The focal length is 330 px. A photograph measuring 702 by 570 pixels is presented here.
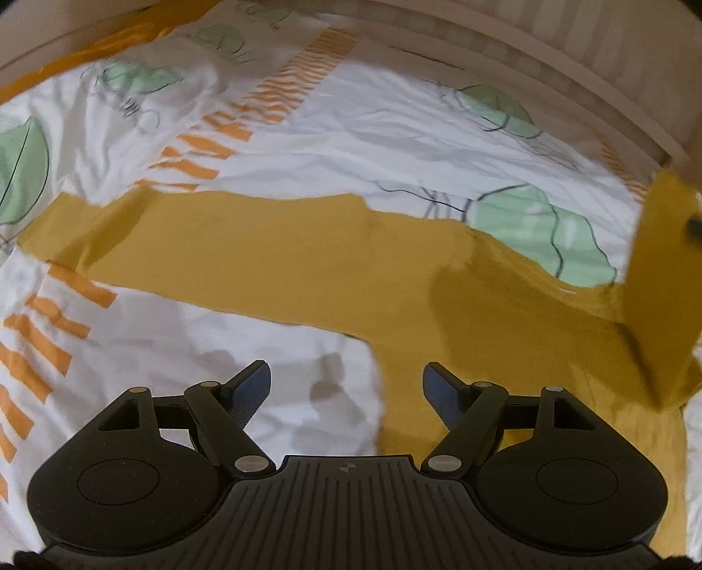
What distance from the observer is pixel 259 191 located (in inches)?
11.75

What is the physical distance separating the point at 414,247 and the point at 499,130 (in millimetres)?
457

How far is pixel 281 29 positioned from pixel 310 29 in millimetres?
80

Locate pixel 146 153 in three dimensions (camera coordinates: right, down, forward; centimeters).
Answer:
(-24.1, -16.9, 31.3)

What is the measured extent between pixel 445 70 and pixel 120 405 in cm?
94.8

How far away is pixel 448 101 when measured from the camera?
0.580 metres

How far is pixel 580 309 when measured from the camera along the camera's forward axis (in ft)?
0.943

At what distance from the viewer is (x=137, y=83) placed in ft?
1.107

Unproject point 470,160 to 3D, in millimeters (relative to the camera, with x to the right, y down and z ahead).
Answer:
(174, -188, 413)

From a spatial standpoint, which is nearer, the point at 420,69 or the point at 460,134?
the point at 460,134

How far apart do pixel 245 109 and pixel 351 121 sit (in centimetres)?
15.7

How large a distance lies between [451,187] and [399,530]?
0.376m

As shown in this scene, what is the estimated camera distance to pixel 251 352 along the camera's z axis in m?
0.203

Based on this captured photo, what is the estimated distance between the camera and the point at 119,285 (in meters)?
0.211

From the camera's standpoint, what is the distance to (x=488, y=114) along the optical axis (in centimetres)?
58.6

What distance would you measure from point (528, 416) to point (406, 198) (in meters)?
0.281

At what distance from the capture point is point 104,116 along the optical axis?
0.958ft

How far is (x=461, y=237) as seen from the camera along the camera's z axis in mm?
311

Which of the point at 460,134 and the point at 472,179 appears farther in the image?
the point at 460,134

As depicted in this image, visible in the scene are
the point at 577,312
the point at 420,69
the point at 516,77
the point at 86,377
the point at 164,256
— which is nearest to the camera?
the point at 86,377

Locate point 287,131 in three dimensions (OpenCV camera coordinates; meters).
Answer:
(-0.074, -0.201, 0.367)

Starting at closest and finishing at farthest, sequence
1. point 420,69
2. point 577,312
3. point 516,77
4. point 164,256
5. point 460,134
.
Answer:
point 164,256 < point 577,312 < point 460,134 < point 420,69 < point 516,77

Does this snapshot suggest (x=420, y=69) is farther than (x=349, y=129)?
Yes
